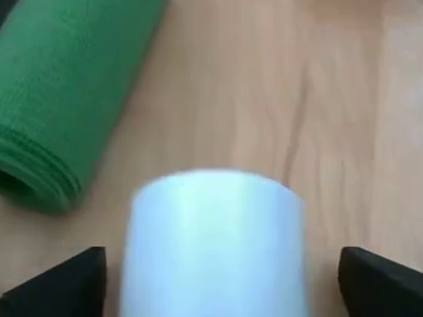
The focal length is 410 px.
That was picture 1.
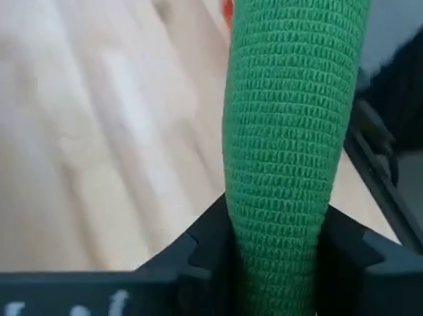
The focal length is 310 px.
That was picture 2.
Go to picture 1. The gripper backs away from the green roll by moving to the right.
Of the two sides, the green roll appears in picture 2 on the right.
